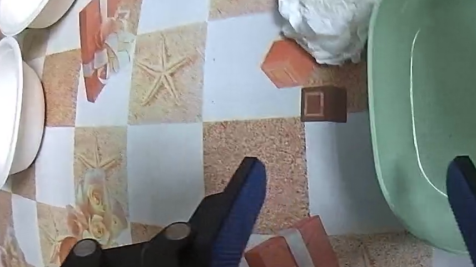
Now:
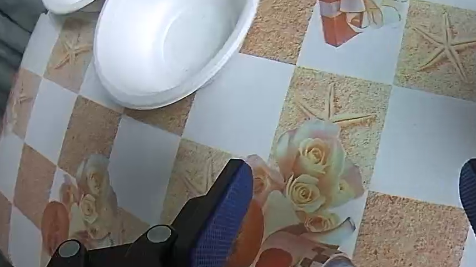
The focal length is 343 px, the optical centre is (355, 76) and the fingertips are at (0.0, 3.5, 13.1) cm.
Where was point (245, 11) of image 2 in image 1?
[16, 104]
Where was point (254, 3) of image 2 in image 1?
[19, 95]
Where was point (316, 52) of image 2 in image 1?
[84, 111]
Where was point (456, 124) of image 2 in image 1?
[179, 148]
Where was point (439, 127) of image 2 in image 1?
[166, 154]
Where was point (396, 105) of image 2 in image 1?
[132, 143]
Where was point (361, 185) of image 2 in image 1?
[125, 218]
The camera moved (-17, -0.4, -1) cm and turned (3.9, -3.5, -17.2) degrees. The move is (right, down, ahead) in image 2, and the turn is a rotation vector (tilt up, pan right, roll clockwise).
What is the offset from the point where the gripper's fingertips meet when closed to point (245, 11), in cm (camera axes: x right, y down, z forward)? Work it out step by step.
Match in image 1: (16, 104)
Lens distortion: too large to triangulate
Depth by eye: about 17.8 cm
Right of the camera: about -6.0 cm
Down from the camera: about -3.6 cm
Offset = (right, down, depth) - fingertips = (-6.0, -3.6, 17.8) - (0.0, 3.5, 13.1) = (-6.0, -7.1, 4.7) cm
Would the fingertips close on that exact spot? no
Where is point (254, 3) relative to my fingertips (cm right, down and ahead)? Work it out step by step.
Match in image 1: (19, 95)
Lens distortion: too large to triangulate
Depth by eye: about 18.0 cm
Right of the camera: about -5.5 cm
Down from the camera: about -4.0 cm
Offset = (right, down, depth) - fingertips = (-5.5, -4.0, 18.0) - (0.0, 3.5, 13.1) = (-5.5, -7.5, 4.9) cm
Would the fingertips close on that exact spot? no
